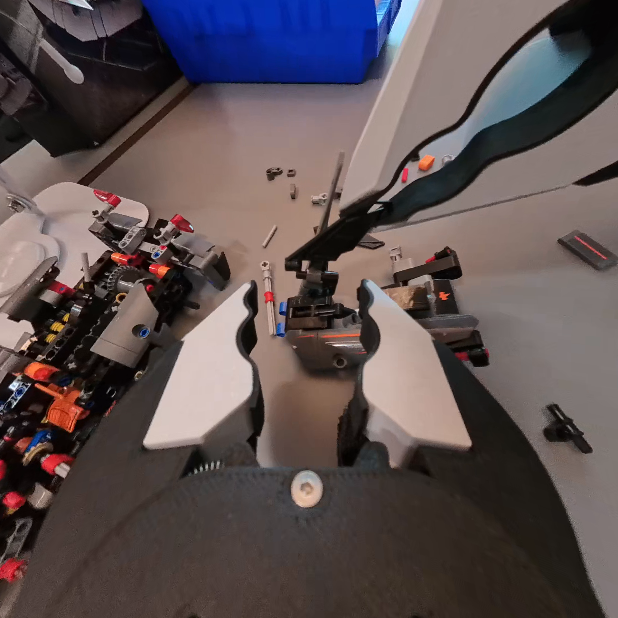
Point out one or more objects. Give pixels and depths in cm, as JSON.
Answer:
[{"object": "blue bin", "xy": [267, 40], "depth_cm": 31.1}, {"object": "striped tile", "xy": [586, 249], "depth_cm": 18.1}, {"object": "black connector", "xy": [565, 431], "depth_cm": 13.3}, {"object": "panel", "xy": [331, 234], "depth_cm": 11.5}, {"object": "large car chassis", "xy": [100, 317], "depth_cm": 16.6}]

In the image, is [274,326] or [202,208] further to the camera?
[202,208]

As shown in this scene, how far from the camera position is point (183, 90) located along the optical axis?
380 mm

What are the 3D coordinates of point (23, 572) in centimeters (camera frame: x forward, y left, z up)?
(13.1, 14.4, -13.3)

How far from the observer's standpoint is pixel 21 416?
140 mm

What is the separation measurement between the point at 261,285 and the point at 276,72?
320mm

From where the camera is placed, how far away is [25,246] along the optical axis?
24.7cm

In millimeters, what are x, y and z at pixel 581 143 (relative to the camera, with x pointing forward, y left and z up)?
(66, -69, 42)

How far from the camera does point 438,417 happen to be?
0.066 meters

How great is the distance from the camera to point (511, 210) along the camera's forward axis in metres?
0.208

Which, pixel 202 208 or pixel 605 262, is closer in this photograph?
pixel 605 262

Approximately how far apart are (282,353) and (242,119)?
310 millimetres

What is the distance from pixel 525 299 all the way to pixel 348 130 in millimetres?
242

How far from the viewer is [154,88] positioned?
375 mm

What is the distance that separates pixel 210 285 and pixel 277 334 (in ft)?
0.259

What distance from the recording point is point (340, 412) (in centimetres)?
15.8

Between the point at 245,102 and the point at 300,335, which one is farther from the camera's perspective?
the point at 245,102

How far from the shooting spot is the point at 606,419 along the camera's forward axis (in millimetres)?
139
